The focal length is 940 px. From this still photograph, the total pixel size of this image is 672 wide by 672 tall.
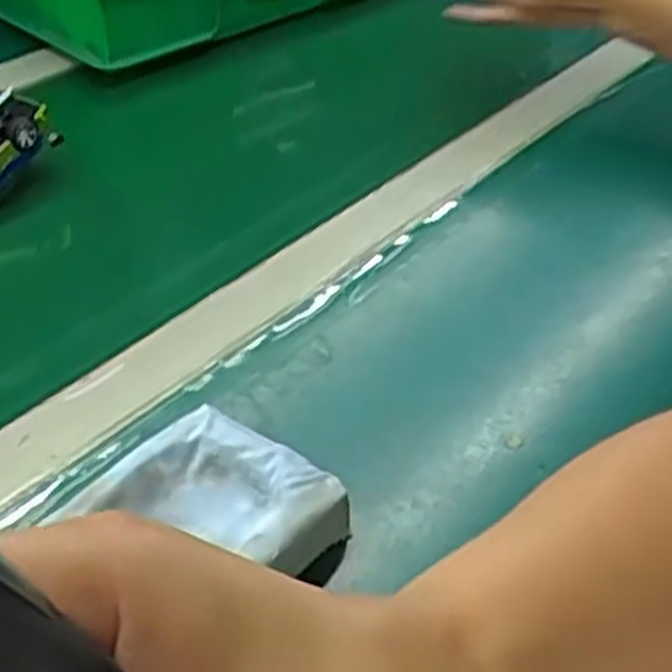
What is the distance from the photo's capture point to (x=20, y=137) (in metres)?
0.569

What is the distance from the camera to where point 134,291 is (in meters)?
0.696

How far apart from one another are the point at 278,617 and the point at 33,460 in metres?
0.274

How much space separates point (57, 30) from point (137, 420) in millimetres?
432

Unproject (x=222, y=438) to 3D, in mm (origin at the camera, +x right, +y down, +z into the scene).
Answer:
(-48, 43, 390)

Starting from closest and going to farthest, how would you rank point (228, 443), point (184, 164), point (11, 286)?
point (228, 443), point (11, 286), point (184, 164)

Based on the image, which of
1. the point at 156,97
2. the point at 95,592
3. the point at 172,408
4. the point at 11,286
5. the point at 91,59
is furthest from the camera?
the point at 156,97

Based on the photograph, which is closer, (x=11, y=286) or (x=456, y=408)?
(x=11, y=286)

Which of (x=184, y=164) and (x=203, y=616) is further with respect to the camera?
(x=184, y=164)

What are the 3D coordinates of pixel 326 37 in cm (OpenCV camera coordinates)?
(-0.8, -25.4, 80.3)

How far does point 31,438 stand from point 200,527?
0.335ft

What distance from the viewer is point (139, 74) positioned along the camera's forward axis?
0.751 m

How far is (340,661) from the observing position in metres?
0.171

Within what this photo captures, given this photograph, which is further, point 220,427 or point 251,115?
point 251,115

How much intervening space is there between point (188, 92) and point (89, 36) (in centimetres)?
11.2

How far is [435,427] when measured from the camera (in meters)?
0.883

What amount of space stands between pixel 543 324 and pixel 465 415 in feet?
0.484

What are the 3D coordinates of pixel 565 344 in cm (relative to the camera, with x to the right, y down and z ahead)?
(18.7, 0.7, 77.2)

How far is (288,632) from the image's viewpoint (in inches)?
6.76

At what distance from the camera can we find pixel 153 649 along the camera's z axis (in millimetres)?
157

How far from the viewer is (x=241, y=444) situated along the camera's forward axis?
38.9 cm

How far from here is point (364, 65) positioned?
2.693 ft

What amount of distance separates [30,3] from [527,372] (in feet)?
1.660
